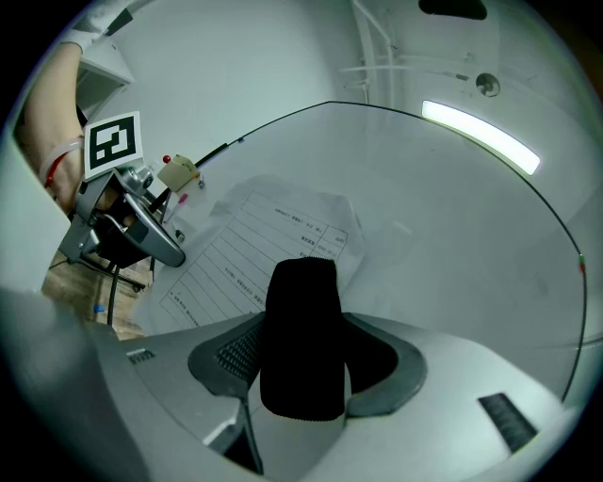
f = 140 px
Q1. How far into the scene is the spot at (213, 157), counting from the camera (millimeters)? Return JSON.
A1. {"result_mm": 503}

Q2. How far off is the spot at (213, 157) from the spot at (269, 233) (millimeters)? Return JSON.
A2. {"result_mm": 597}

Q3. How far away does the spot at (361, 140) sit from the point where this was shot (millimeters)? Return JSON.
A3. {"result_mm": 264}

